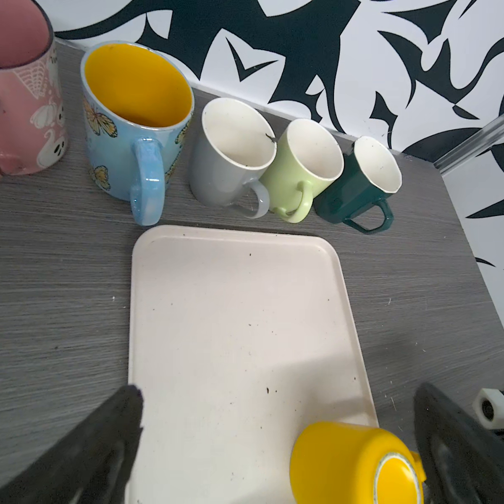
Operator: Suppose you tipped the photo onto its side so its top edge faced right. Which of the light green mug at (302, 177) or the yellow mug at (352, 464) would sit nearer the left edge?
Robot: the yellow mug
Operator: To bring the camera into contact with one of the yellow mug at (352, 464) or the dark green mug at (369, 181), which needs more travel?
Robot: the dark green mug
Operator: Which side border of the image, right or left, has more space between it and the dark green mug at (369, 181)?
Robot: left
